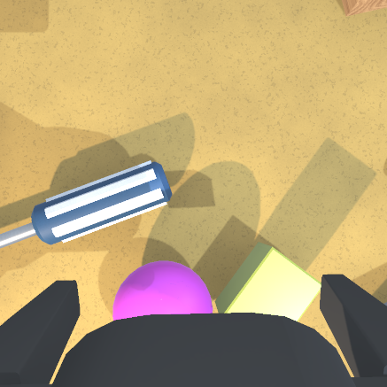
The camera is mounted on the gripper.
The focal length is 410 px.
Estimate the camera's range to the block @ x=268, y=286.
roughly 8.3 inches
How far is the block @ x=268, y=286 from the screwdriver @ x=86, y=209?
roughly 4.2 inches
Estimate the distance from the camera to the screwdriver @ x=86, y=209.
roughly 9.1 inches
